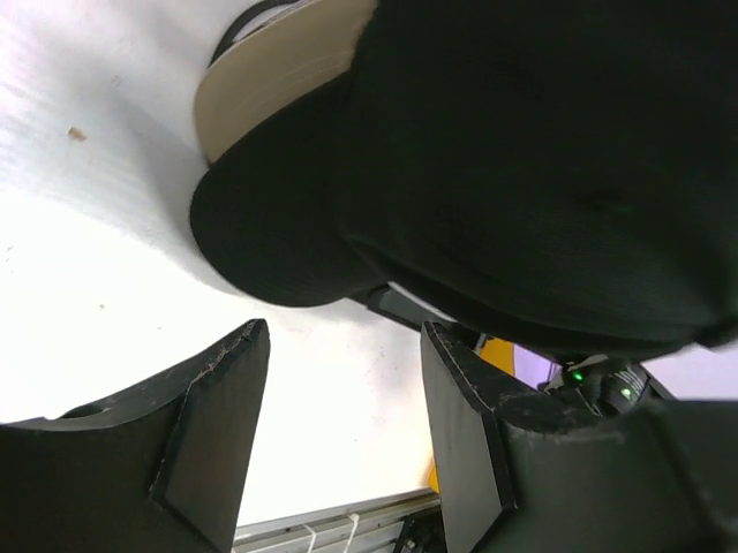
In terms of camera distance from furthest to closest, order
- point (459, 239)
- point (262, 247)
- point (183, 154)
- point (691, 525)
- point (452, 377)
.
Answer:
1. point (183, 154)
2. point (262, 247)
3. point (459, 239)
4. point (452, 377)
5. point (691, 525)

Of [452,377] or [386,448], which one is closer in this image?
[452,377]

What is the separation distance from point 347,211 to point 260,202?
4.4 cm

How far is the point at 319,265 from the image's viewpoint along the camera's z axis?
210 millimetres

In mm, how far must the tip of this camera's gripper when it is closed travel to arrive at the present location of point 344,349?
235

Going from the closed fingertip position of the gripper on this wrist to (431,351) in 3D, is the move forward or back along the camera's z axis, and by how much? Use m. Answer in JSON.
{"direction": "back", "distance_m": 0.023}

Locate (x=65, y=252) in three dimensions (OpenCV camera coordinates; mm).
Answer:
(-133, -13, 202)

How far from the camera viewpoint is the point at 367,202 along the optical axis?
153 millimetres

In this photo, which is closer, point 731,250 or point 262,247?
point 731,250

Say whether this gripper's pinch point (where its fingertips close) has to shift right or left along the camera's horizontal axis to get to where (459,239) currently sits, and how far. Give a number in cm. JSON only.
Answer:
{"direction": "right", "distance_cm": 3.6}

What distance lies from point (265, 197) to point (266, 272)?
0.174 feet

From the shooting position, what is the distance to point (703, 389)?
76.2 centimetres

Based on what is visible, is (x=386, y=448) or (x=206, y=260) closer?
(x=206, y=260)

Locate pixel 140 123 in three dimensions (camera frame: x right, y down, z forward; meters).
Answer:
(-0.103, -0.074, 0.211)

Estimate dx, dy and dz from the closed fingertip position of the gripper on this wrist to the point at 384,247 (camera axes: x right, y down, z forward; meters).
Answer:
(0.014, -0.029, 0.012)

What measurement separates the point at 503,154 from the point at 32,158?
0.18m

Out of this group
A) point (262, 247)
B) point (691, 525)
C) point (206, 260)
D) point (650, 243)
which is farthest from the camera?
point (206, 260)

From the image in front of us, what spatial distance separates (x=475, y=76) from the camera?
11.2cm

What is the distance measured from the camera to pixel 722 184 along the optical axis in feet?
0.34

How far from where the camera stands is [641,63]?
0.313ft

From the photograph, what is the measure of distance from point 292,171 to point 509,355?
0.46m

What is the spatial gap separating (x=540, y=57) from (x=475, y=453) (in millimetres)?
88

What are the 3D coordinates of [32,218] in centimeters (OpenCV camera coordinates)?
(-13.8, -2.6, 18.9)

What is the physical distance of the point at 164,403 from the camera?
80 mm

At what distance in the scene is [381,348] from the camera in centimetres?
42.4

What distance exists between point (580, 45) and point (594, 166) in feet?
0.09

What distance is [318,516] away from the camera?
0.42 metres
